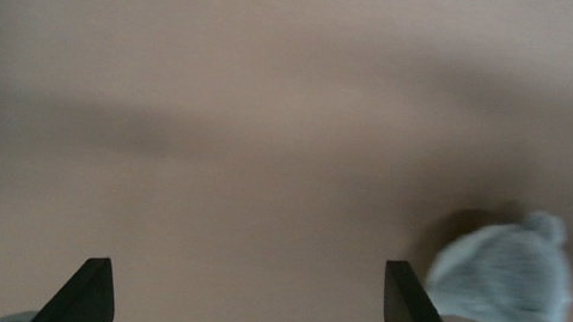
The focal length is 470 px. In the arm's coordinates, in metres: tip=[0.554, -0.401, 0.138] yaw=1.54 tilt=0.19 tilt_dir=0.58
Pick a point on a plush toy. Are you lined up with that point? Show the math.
Plush toy: at (504, 277)
Spot straight below the gripper: (237, 156)
Offset right in the image: about 0.161 m
Offset up in the image: about -0.070 m
Image right, in the arm's axes = (cos(yaw), sin(yaw)) = (cos(1.54), sin(1.54)) = (0.031, 1.000)
Image up, in the arm's axes = (-sin(yaw), cos(yaw)) = (-1.000, 0.031)
Move = offset right * image right + offset up * image up = 0.161 * (0.031, 1.000) + (-0.070) * (-1.000, 0.031) = (0.075, 0.159) m
Goal = tip + move = (0.554, -0.401) + (0.075, 0.159) = (0.629, -0.242) m
Distance to move = sqrt(0.075^2 + 0.159^2) = 0.176 m
Lined up (within 0.02 m)? 0.176 >= 0.02, so no
